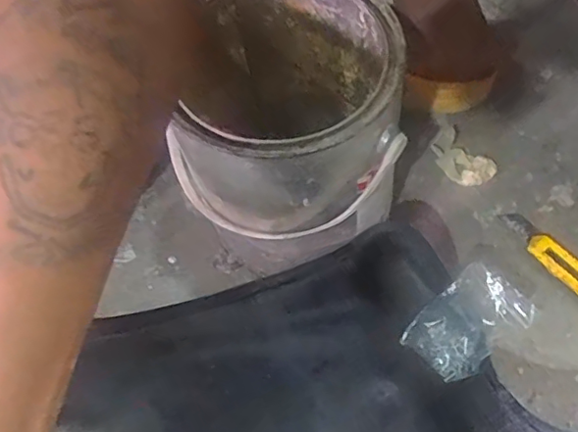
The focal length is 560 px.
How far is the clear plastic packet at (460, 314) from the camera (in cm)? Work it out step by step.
Edge pixels: (426, 363), (510, 282)
True size ≈ 9.1 cm
Apparent size = √((510 − 426)² + (363 − 282)²) = 117 px
Depth = focal length × true size ÷ apparent size = 560 × 9.1 ÷ 117 = 43.6 cm
